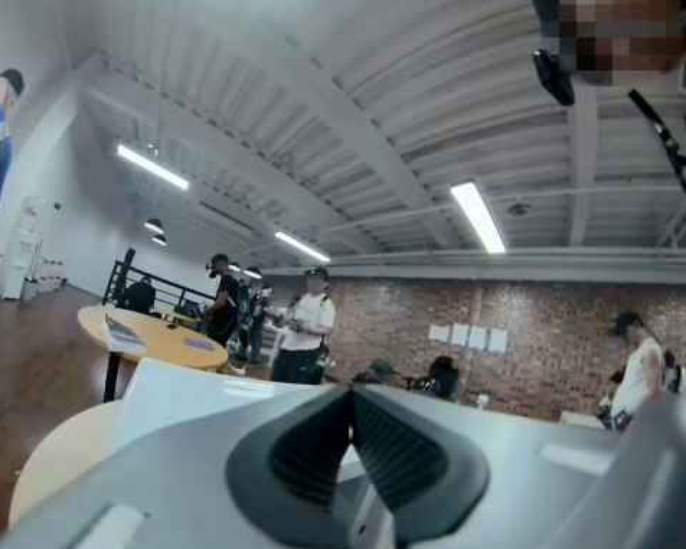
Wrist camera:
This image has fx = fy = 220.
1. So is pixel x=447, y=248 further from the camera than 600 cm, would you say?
no
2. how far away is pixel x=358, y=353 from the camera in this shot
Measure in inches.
149.8 in
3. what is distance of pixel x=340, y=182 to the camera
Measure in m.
2.704 m
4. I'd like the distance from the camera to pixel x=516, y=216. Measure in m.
2.170 m
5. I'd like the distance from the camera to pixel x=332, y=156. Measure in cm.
228.9 cm
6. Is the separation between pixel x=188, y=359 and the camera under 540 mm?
no
